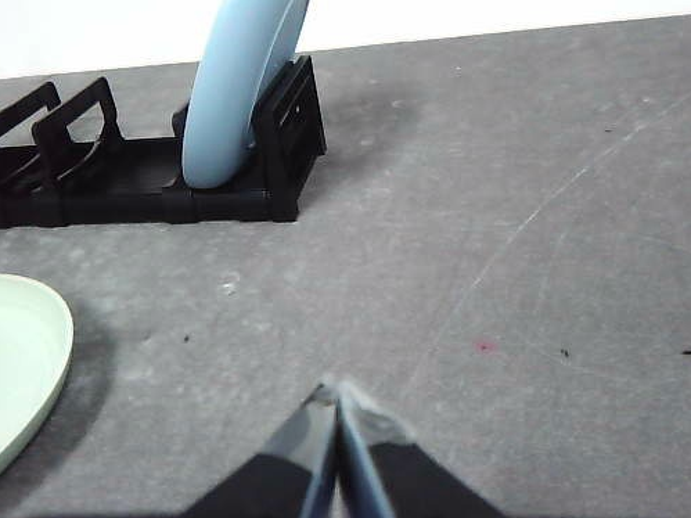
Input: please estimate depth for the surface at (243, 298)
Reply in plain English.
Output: By my estimate, the surface at (243, 298) is 14.3 in from the camera.
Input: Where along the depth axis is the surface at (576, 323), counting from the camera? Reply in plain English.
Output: From the lens, the surface at (576, 323) is about 12.1 in away.
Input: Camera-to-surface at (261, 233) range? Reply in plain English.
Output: Looking through the camera, the surface at (261, 233) is about 16.6 in away.
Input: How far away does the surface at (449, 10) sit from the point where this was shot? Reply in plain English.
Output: Measured from the camera, the surface at (449, 10) is 27.8 in away.
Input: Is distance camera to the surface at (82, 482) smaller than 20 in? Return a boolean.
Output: True
